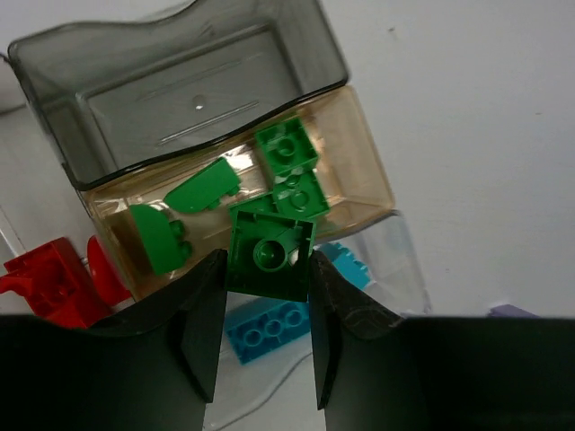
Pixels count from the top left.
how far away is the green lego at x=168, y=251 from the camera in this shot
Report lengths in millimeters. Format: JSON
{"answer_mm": 223}

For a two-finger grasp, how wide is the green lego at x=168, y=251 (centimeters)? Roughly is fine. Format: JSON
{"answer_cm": 3}

